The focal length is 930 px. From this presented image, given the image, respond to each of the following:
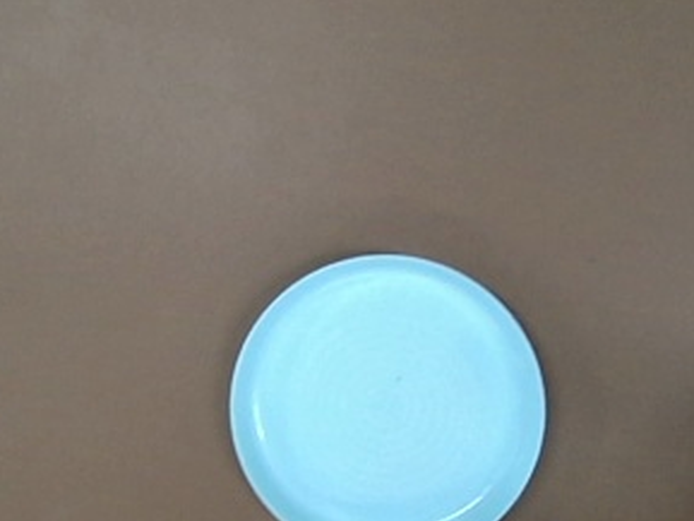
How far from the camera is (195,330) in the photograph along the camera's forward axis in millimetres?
576

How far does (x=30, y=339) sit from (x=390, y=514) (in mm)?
254

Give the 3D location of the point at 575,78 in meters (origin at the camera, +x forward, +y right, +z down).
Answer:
(0.553, 0.130, -0.104)

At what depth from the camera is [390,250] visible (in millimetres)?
564

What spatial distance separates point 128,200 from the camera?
57.7 centimetres

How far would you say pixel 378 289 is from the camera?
0.558m

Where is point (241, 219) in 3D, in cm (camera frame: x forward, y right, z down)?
(57.2, -6.5, -2.4)

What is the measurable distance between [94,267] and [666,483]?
372 millimetres

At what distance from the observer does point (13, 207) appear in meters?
0.584

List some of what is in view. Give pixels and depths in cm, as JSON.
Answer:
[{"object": "blue plate", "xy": [390, 409], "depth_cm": 56.1}]

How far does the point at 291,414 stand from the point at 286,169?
149mm

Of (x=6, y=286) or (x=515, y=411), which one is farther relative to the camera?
(x=6, y=286)

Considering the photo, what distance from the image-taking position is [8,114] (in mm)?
582

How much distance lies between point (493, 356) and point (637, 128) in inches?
6.07

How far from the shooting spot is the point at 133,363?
58.0cm

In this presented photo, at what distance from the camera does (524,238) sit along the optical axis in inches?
21.93
